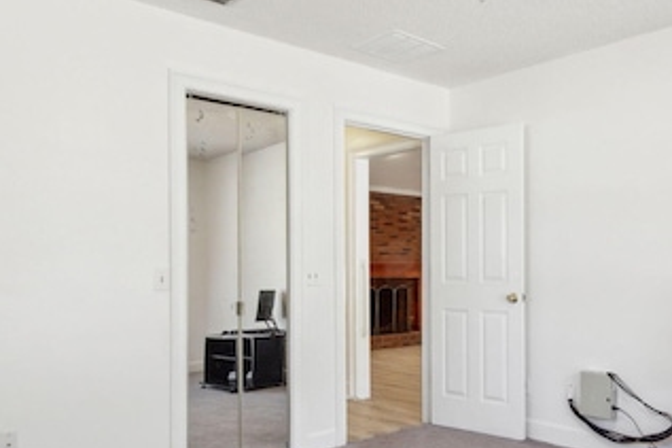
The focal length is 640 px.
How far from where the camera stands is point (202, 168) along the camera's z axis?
3867mm

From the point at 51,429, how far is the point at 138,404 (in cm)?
39

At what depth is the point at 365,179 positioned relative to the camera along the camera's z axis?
18.9 feet

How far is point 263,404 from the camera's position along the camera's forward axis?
3.97 meters

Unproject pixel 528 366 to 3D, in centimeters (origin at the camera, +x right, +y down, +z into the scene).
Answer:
(132, 97, 413)

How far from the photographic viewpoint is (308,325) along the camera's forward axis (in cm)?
412

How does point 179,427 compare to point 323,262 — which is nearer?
point 179,427

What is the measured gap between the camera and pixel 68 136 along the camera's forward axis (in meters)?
3.46

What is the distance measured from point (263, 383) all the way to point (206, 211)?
3.55 feet

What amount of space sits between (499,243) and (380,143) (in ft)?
4.92

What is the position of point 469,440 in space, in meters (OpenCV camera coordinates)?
(0.89, 1.46, 4.09)

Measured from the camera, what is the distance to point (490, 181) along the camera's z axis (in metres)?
4.37

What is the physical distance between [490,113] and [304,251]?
170 centimetres

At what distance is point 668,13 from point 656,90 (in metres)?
0.43

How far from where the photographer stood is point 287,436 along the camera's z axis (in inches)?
158

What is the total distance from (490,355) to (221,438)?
5.91ft

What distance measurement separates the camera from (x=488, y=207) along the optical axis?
14.4 ft

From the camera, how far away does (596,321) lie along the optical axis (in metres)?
3.74

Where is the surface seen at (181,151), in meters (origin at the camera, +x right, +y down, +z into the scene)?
(-0.79, -0.37, 3.73)

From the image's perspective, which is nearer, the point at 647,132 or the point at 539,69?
the point at 647,132

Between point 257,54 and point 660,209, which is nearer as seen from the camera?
point 660,209
